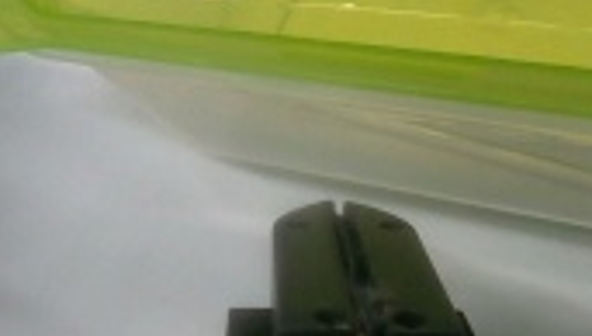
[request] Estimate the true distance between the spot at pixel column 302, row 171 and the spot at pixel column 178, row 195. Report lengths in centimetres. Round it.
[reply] The distance is about 3 cm.
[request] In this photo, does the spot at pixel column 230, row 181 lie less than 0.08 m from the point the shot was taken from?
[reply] no
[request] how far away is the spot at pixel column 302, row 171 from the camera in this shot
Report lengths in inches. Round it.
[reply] Looks like 7 in.
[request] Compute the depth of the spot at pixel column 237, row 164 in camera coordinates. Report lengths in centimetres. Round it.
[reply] 18 cm, roughly.
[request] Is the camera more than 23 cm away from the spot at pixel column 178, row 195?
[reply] no
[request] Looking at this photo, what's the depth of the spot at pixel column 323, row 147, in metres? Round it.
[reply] I'd estimate 0.17 m.
